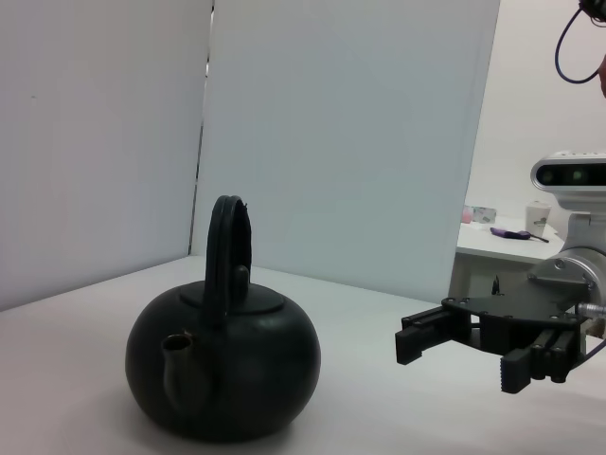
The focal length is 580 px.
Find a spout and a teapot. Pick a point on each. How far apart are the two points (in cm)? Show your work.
Spout: pixel (186, 379), depth ≈ 31.7 cm
Teapot: pixel (223, 351), depth ≈ 35.0 cm
Offset across the image ≈ 1.9 cm
Depth offset = 35.0 - 31.7 = 3.3 cm
Distance = sqrt(offset across the image^2 + depth offset^2) = sqrt(1.9^2 + 3.3^2) = 3.8 cm
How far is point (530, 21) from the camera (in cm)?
228.2
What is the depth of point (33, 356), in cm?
48.4
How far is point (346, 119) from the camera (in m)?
0.816
